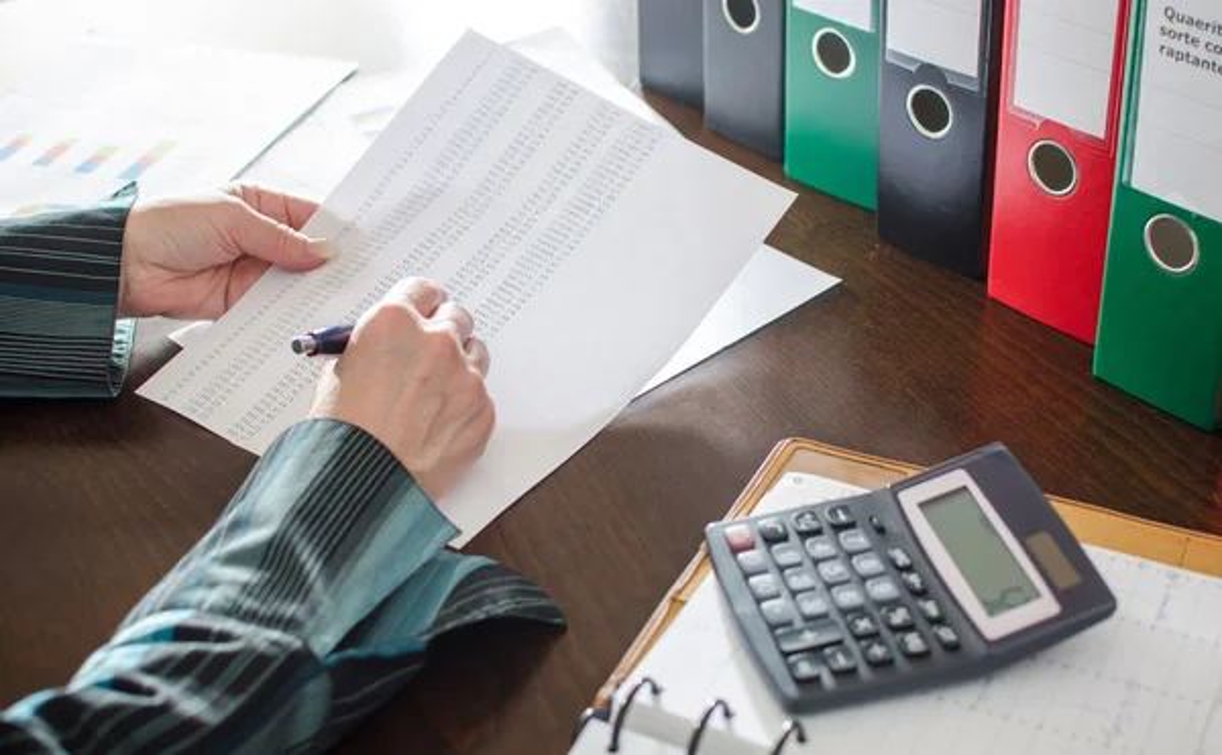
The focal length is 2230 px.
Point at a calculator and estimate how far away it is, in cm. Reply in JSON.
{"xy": [905, 583], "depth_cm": 83.1}
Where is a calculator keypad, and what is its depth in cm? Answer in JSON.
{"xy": [838, 593], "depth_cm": 82.9}
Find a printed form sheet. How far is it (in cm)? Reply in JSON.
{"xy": [512, 253], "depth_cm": 104.2}
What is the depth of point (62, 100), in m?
1.310
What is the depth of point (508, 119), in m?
1.074
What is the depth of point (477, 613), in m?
0.852
